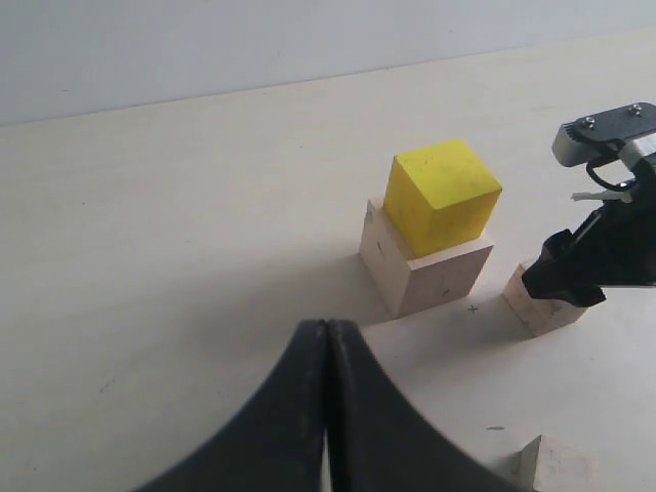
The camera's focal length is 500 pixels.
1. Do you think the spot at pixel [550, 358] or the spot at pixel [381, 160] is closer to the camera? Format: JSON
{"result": "spot at pixel [550, 358]"}
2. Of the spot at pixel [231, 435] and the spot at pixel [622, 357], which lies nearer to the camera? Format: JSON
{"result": "spot at pixel [231, 435]"}
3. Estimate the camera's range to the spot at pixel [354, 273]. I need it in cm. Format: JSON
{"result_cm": 48.3}
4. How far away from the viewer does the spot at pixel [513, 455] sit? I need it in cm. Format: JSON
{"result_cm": 38.5}
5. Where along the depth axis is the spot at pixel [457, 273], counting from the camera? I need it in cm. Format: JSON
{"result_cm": 42.8}
